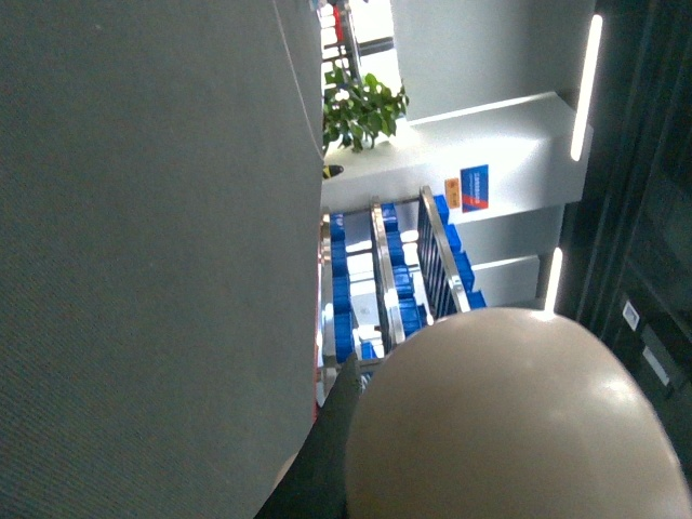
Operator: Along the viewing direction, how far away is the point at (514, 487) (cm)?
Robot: 6.6
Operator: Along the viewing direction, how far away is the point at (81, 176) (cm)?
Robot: 26.0
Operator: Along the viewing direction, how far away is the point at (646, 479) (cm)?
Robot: 6.7
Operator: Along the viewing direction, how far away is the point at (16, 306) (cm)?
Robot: 20.0
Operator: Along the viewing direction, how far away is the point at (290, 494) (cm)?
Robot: 7.3
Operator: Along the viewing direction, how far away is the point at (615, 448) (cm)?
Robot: 6.8
